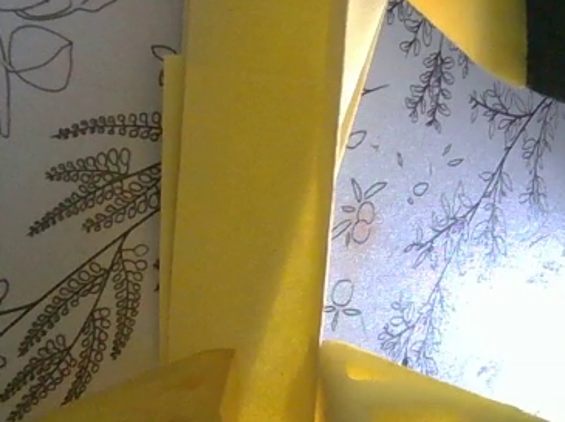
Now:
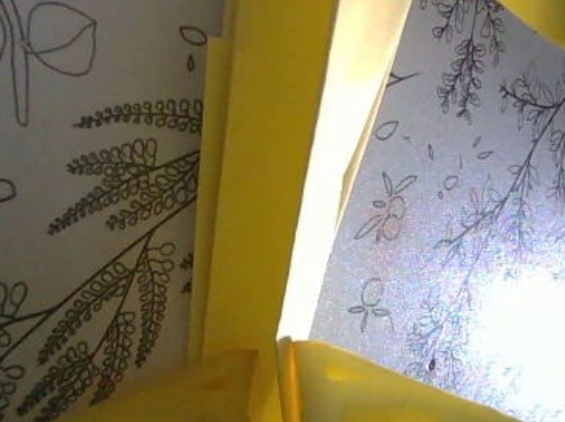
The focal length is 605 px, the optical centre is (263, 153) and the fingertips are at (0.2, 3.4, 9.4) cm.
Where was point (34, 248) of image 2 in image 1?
[15, 248]
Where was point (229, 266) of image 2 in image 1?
[199, 266]
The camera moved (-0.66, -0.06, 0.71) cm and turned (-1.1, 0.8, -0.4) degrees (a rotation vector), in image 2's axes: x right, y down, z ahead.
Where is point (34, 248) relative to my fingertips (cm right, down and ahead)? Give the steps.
Same point in image 1: (15, 248)
Lens distortion: small
With the camera's turn undone = (15, 248) rotated by (1.1, -0.8, 0.4) degrees = (5, 235)
Parallax in x = 5 - 34 = -29 px
Pixels from centre = 5 - 263 = -258 px
Depth = (focal length * move right - pixels from centre * move ahead) / parallax = (605 * (-0.66) - (-258) * 0.71) / (-29) = (-399.3 - (-183.18)) / (-29) = -216.12 / (-29) = 7.5 cm
Right of the camera = (x - centre x) * depth / focal length = (34 - 263) * 7.5 / 605 = -2.8 cm
Down from the camera = (y - centre y) * depth / focal length = (248 - 153) * 7.5 / 605 = 1.2 cm
Offset = (right, down, depth) - fingertips = (-2.8, 1.2, 7.5) - (0.2, 3.4, 9.4) = (-3.0, -2.2, -1.9) cm
Would closing now pinch that exact spot? no
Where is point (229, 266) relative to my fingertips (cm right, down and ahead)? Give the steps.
Same point in image 1: (199, 266)
Lens distortion: small
With the camera's turn undone = (199, 266) rotated by (1.1, -0.8, 0.4) degrees = (190, 254)
Parallax in x = 190 - 229 = -39 px
Pixels from centre = 190 - 263 = -73 px
Depth = (focal length * move right - pixels from centre * move ahead) / parallax = (605 * (-0.66) - (-73) * 0.71) / (-39) = (-399.3 - (-51.83)) / (-39) = -347.47 / (-39) = 8.9 cm
Right of the camera = (x - centre x) * depth / focal length = (229 - 263) * 8.9 / 605 = -0.5 cm
Down from the camera = (y - centre y) * depth / focal length = (266 - 153) * 8.9 / 605 = 1.7 cm
Offset = (right, down, depth) - fingertips = (-0.5, 1.7, 8.9) - (0.2, 3.4, 9.4) = (-0.7, -1.7, -0.5) cm
Would closing now pinch that exact spot? no
